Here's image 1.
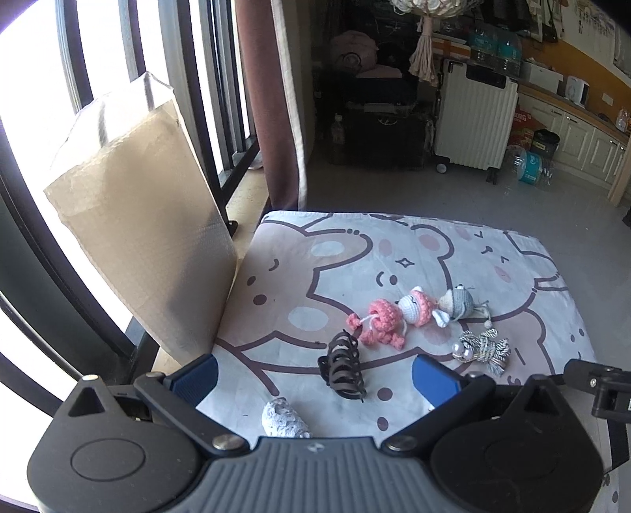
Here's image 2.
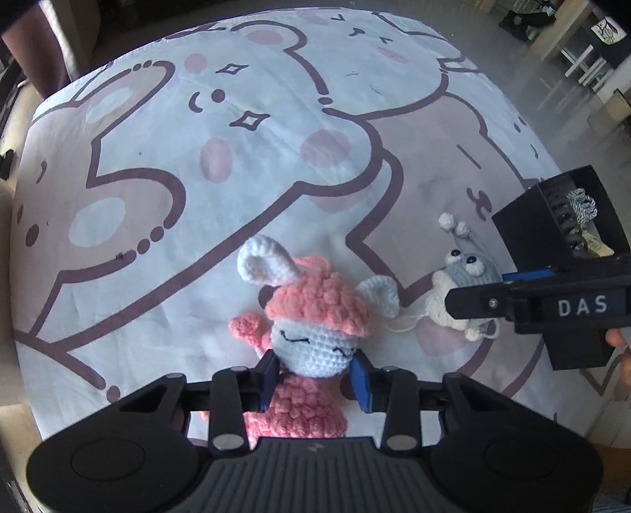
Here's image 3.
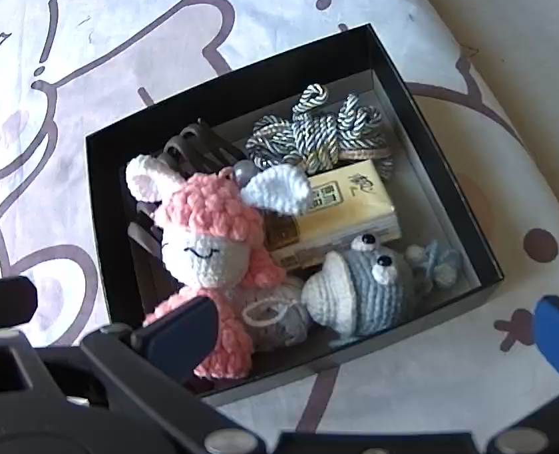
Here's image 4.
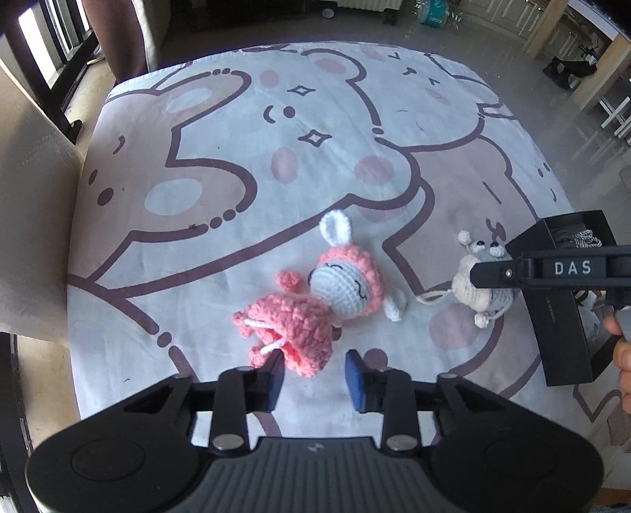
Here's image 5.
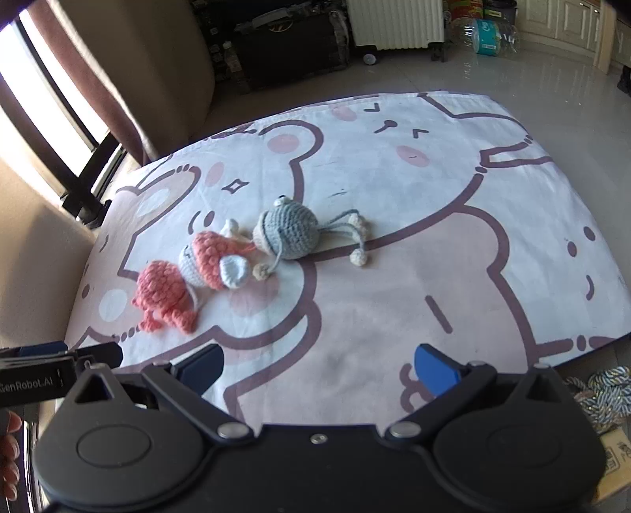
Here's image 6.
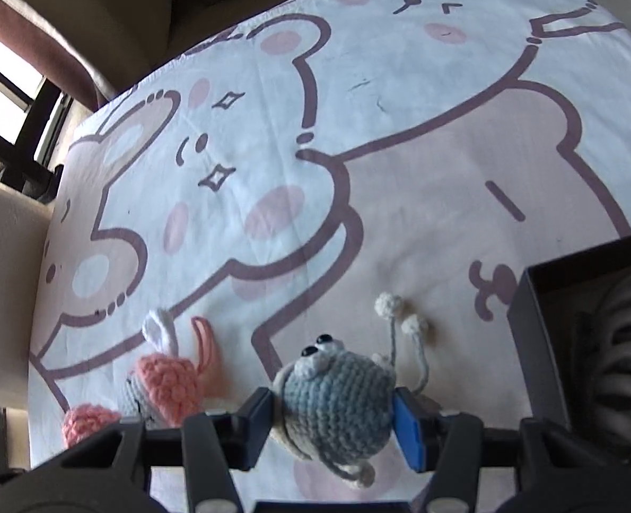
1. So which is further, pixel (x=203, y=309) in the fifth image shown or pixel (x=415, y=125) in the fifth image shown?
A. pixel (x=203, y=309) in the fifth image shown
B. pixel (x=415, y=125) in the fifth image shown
B. pixel (x=415, y=125) in the fifth image shown
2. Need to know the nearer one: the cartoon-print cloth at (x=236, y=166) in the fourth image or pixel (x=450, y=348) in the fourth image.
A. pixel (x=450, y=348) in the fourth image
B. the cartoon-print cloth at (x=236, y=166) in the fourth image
A. pixel (x=450, y=348) in the fourth image
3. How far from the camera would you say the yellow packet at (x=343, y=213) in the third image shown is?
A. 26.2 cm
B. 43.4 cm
A. 26.2 cm
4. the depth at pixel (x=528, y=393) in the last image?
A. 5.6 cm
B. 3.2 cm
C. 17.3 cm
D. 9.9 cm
C. 17.3 cm
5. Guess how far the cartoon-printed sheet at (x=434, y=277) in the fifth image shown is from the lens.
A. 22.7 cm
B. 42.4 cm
A. 22.7 cm
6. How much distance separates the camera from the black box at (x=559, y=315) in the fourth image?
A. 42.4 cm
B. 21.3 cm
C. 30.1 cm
B. 21.3 cm
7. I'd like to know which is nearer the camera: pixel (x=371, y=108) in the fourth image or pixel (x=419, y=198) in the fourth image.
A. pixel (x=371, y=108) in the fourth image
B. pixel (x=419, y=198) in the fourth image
B. pixel (x=419, y=198) in the fourth image
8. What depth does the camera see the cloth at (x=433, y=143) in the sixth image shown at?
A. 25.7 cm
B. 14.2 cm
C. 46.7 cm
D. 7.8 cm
A. 25.7 cm
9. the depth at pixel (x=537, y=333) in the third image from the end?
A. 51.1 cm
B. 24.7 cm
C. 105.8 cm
B. 24.7 cm
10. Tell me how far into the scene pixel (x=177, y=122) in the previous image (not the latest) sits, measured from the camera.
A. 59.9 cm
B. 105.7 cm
A. 59.9 cm
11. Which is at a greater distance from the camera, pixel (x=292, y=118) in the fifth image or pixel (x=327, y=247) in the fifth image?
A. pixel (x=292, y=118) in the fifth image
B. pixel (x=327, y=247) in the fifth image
A. pixel (x=292, y=118) in the fifth image
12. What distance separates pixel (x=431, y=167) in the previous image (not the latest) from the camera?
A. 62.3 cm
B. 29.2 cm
B. 29.2 cm
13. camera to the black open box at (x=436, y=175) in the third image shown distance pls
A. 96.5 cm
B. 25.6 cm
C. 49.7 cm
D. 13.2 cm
B. 25.6 cm
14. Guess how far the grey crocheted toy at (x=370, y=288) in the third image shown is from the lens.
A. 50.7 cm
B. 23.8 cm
B. 23.8 cm
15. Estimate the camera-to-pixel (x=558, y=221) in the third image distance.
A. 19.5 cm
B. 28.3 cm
B. 28.3 cm
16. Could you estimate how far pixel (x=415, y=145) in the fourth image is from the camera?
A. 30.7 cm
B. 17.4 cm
A. 30.7 cm
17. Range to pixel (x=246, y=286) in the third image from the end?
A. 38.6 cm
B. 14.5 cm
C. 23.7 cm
C. 23.7 cm
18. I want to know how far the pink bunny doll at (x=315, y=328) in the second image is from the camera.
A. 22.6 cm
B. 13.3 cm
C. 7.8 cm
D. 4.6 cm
B. 13.3 cm
